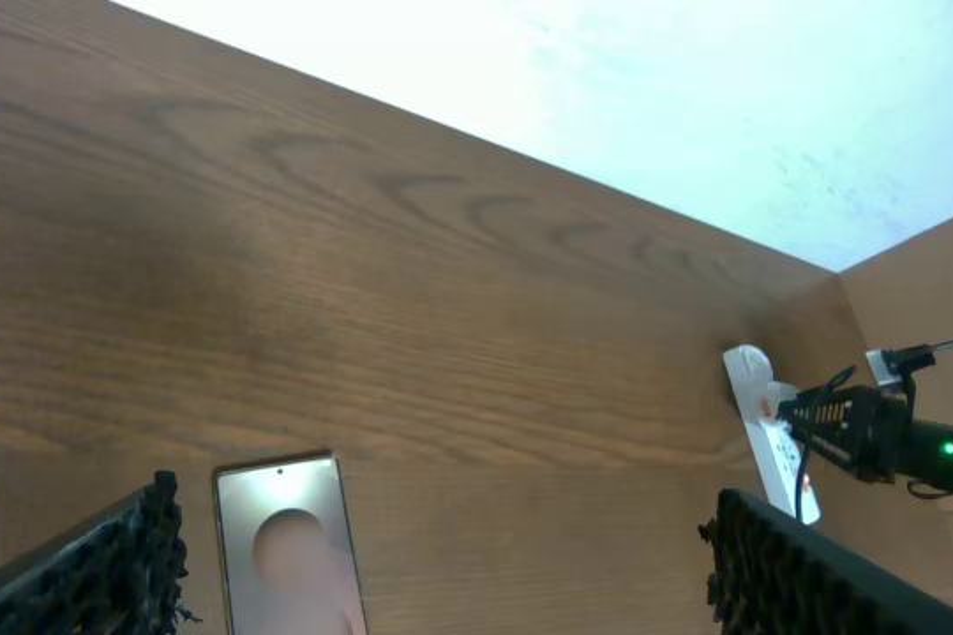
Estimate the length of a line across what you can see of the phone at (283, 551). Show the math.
Real size ≈ 7.5 cm
Endpoints: (223, 560), (349, 542)
Size in pixels = √((349 - 223)² + (560 - 542)²) = 127 px
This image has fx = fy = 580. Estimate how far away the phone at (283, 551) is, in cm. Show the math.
Depth = focal length × real size / size in pixels = 580 × 7.5 / 127 = 34.3 cm
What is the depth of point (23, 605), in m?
0.064
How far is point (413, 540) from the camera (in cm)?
39.8
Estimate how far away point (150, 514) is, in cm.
8.9
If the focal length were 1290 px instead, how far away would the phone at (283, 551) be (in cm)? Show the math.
Depth = focal length × real size / size in pixels = 1290 × 7.5 / 127 = 76.2 cm
